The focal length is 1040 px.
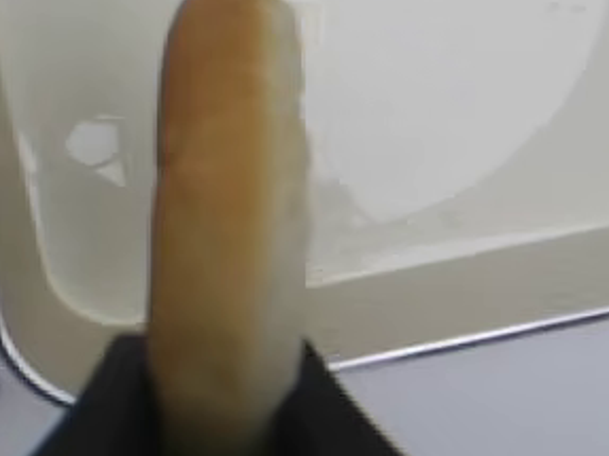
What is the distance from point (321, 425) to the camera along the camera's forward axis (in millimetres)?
95

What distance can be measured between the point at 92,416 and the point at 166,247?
0.018 m

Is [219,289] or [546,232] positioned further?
[546,232]

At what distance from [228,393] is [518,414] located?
0.189 meters

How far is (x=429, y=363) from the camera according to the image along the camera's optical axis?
26.7cm

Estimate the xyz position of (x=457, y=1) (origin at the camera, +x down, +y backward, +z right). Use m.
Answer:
(-0.051, -0.233, 0.034)

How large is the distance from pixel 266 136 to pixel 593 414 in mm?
204

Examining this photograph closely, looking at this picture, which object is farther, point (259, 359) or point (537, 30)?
point (537, 30)

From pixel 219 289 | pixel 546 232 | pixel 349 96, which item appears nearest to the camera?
pixel 219 289

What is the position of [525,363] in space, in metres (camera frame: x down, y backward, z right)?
(0.034, -0.272, 0.055)

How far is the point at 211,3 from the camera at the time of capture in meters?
0.112

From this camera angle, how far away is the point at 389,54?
0.234m

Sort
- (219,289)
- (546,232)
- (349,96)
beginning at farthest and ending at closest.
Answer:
1. (546,232)
2. (349,96)
3. (219,289)

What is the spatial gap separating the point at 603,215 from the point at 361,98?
0.224 ft

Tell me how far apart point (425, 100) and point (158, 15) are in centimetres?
6.4

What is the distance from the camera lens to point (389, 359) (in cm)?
23.4

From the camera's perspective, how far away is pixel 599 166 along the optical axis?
255 millimetres

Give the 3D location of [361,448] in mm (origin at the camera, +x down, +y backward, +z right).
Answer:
(19, -92, 5)

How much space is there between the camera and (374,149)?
242 mm

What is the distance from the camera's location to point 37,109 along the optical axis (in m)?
0.222

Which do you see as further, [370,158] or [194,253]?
[370,158]

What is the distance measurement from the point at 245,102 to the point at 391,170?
0.144 metres

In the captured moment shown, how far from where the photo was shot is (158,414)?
102mm
